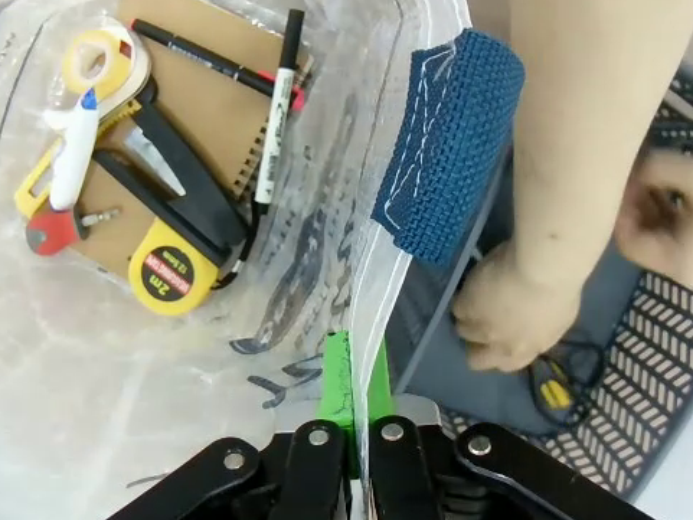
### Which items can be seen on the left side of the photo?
There is a brown notebook, a yellow tape measure, a black stapler, two markers, a roll of tape, a white pen-like item with a blue tip and a small red item with a metal end.

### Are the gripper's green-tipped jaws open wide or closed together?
The jaws are closed together, with the clear plastic pinched between them.

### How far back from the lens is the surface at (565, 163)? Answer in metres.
0.201

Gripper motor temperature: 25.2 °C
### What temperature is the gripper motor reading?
The gripper motor is reading 25.2 °C.

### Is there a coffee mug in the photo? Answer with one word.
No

